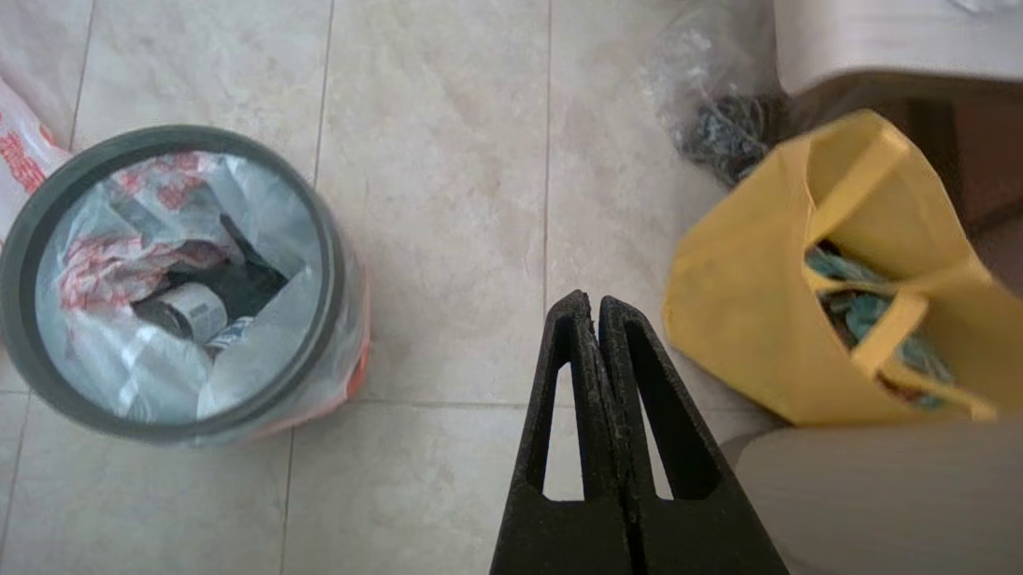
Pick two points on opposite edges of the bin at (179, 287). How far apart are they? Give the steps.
Actual size ≈ 26.2 cm
Endpoints: (159, 126), (199, 444)
Size in the image = sqrt((199 - 159)^2 + (444 - 126)^2) = 321 px
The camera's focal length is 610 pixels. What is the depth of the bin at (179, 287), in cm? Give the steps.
Distance = focal length * actual size / size in the image = 610 * 26.2 / 321 = 49.8 cm
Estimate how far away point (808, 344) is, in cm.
53.3
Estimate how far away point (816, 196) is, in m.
0.528
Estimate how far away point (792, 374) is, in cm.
59.7
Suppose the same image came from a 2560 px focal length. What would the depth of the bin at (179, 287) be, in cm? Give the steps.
Distance = focal length * actual size / size in the image = 2560 * 26.2 / 321 = 208.9 cm
